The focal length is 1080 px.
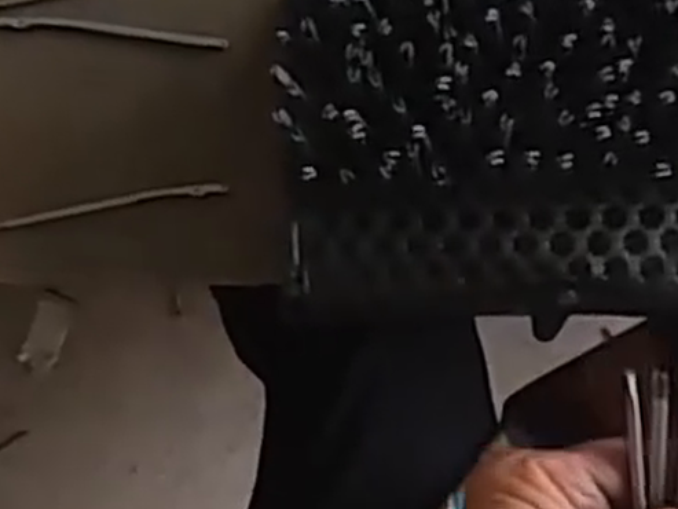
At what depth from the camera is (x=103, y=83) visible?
476 millimetres

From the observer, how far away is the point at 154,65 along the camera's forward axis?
47.5 cm

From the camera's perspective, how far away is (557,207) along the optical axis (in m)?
0.448

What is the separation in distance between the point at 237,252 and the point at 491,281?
0.360 feet

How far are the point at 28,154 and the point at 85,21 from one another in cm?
6.5

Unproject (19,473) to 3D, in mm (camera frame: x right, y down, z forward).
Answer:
(-293, 201, 989)

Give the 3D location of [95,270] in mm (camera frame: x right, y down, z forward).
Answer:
(-109, 7, 486)

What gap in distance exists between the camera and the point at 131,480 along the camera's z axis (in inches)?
37.97

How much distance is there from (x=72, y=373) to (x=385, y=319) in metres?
0.580

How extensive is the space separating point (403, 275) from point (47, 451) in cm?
62.2

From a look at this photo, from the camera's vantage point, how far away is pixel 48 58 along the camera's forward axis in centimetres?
48.1

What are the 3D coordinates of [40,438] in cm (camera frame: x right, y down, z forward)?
(-27.2, 16.7, 98.2)

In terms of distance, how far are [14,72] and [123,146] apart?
6.0cm

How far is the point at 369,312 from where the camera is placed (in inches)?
18.25

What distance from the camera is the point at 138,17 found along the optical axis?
47.7cm

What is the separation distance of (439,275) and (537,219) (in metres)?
0.047

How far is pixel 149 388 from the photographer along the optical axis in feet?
3.143

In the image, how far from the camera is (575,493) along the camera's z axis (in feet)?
1.019
